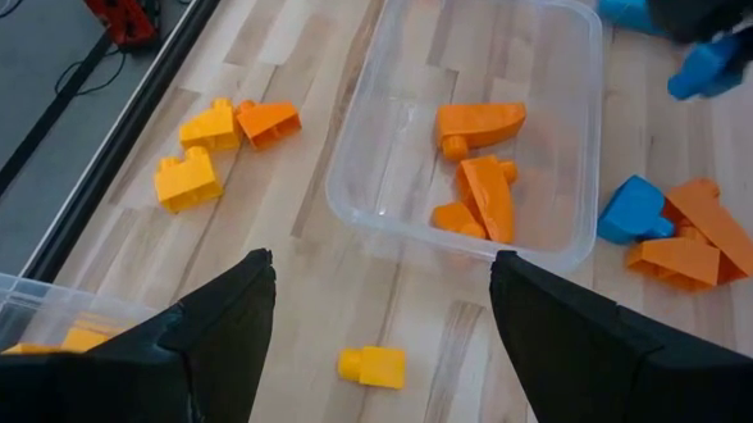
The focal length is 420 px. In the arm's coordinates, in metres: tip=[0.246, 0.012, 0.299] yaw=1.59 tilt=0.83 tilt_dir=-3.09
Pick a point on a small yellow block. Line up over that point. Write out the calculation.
Small yellow block: at (373, 365)
Going straight down, the gripper lands at: (374, 366)
Gap right in the image ~ -0.001 m
Gap up in the image ~ 0.001 m
Image right, in the arm's axes = (cos(yaw), sin(yaw)) = (cos(1.59), sin(1.59)) = (-0.019, 1.000)
Image up, in the arm's axes = (-sin(yaw), cos(yaw)) = (-1.000, -0.019)
Move = gap right * image right + gap up * image up = -0.001 * (-0.019, 1.000) + 0.001 * (-1.000, -0.019) = (-0.001, -0.001) m
Goal = tip + move = (0.246, 0.012) + (-0.001, -0.001) = (0.245, 0.011) m
Length of the move = sqrt((-0.001)**2 + (-0.001)**2) = 0.001 m
Lined up before the move (within 0.02 m)? 0.001 < 0.02, so yes
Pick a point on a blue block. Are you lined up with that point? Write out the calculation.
Blue block: at (631, 219)
Going straight down, the gripper lands at: (374, 366)
Gap right in the image ~ 0.252 m
Gap up in the image ~ 0.127 m
Image right, in the arm's axes = (cos(yaw), sin(yaw)) = (cos(1.59), sin(1.59)) = (-0.019, 1.000)
Image up, in the arm's axes = (-sin(yaw), cos(yaw)) = (-1.000, -0.019)
Move = gap right * image right + gap up * image up = 0.252 * (-0.019, 1.000) + 0.127 * (-1.000, -0.019) = (-0.132, 0.250) m
Goal = tip + move = (0.246, 0.012) + (-0.132, 0.250) = (0.114, 0.262) m
Length of the move = sqrt((-0.132)**2 + 0.250**2) = 0.283 m
Lined up (within 0.02 m)? 0.283 >= 0.02, so no
